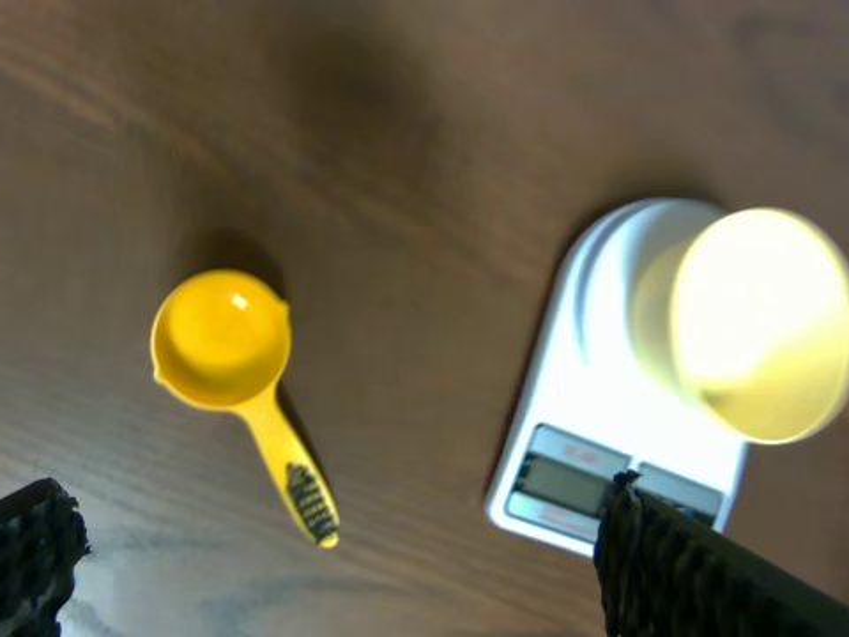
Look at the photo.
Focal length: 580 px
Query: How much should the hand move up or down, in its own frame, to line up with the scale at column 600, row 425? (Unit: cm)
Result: 12.7 cm down.
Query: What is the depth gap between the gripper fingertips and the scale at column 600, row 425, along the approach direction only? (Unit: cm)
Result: About 19.7 cm.
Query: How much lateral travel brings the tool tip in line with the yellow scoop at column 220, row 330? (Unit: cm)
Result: 6.2 cm left.
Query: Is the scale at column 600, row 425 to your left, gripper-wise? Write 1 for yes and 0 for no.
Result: 0
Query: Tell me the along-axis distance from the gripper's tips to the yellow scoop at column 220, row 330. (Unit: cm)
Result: About 18.5 cm.
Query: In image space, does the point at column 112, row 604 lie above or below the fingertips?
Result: Below.
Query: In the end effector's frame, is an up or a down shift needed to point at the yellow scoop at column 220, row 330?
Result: Down.
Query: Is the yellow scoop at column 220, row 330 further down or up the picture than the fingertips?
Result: Up.
